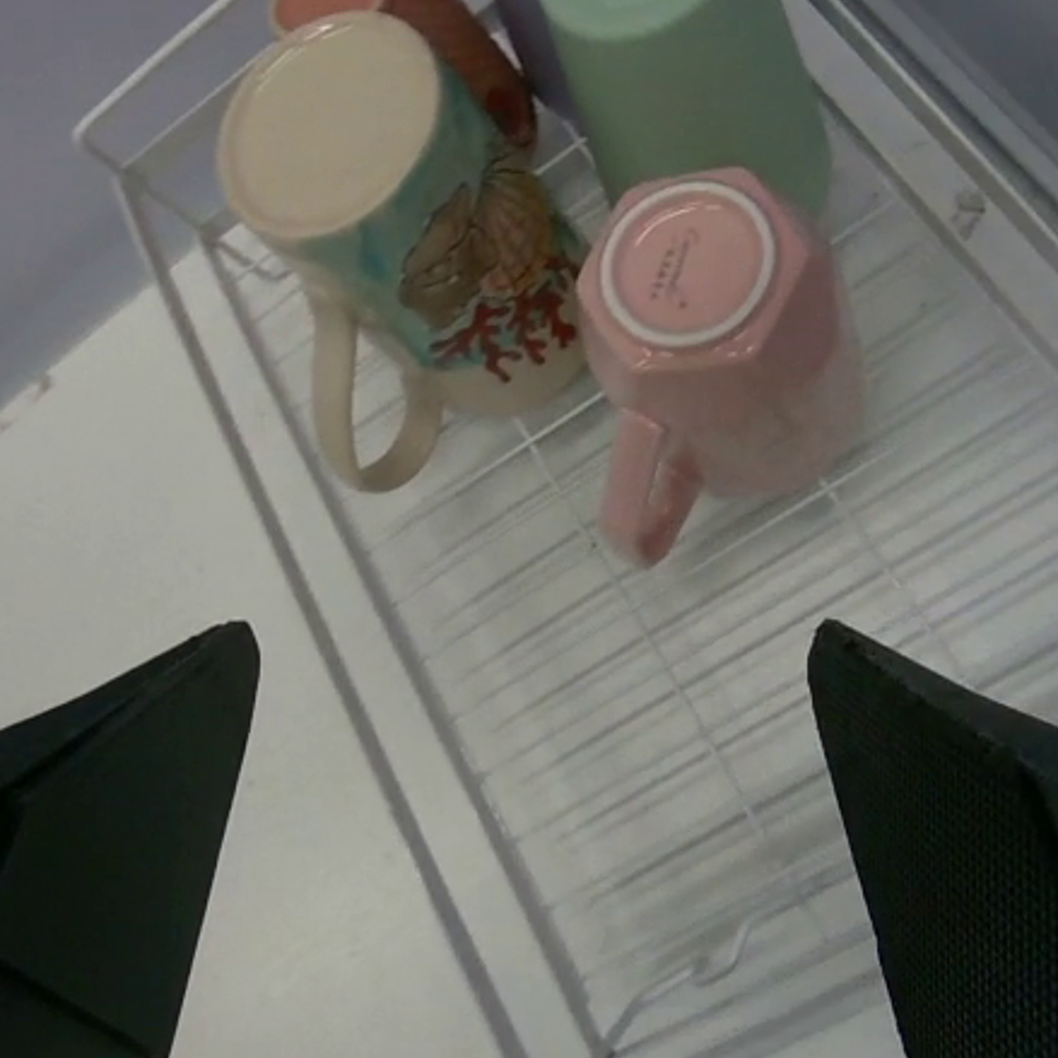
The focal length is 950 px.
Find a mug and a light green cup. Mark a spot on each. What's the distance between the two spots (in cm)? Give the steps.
Mug: pixel (362, 162), depth: about 26.3 cm
Light green cup: pixel (690, 80), depth: about 27.3 cm
Difference in the image plane: about 9.7 cm
Depth difference = 27.3 - 26.3 = 1.0 cm
Distance = sqrt(difference in the image plane^2 + depth difference^2) = sqrt(9.7^2 + 1.0^2) = 9.8 cm
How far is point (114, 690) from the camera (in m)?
0.113
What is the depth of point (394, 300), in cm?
29.7
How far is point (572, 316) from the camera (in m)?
0.357
